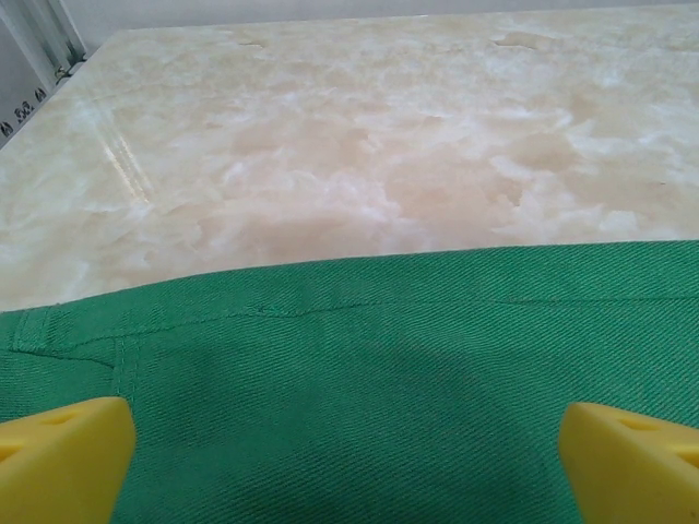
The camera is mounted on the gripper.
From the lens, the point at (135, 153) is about 0.27 meters away.
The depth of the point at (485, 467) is 0.14 meters.
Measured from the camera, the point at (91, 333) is 0.18 meters away.
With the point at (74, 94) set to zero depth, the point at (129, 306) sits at -0.15 meters.
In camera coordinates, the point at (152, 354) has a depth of 0.17 meters.
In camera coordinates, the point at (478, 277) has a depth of 0.19 meters.
